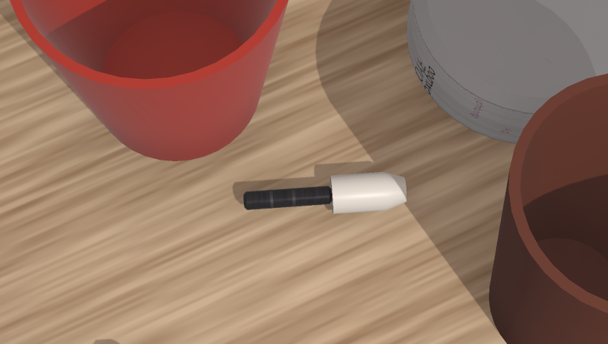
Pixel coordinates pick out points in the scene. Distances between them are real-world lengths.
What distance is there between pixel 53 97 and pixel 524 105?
0.543 ft

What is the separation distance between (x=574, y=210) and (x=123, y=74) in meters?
0.164

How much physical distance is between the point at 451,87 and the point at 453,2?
0.094 feet

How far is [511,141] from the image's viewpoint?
17.23 inches

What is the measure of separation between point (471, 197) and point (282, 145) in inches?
2.69

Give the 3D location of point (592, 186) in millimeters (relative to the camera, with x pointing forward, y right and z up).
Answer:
(390, 89, -5)

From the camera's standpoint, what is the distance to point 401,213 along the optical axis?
43.4 centimetres

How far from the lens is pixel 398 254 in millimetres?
429

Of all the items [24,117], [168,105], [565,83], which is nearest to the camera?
[168,105]

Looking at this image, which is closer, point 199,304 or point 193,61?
point 199,304

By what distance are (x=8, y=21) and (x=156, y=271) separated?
111 millimetres

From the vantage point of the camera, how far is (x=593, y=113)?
0.348m

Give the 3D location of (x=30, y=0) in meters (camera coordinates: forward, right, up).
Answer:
(0.376, -0.082, 0.051)

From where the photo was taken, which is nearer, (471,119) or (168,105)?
(168,105)

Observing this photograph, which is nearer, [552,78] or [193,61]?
[552,78]

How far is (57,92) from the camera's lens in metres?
0.450

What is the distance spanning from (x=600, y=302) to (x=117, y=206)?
0.185 metres

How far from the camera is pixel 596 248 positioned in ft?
1.392

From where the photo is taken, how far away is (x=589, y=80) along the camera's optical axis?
13.15 inches

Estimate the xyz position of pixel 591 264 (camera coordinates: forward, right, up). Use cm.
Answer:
(42.4, 9.7, -3.1)

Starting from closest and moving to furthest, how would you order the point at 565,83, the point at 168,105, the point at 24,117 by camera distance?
1. the point at 168,105
2. the point at 565,83
3. the point at 24,117

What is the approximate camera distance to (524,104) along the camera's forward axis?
1.354 feet

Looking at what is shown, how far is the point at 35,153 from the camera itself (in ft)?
1.448
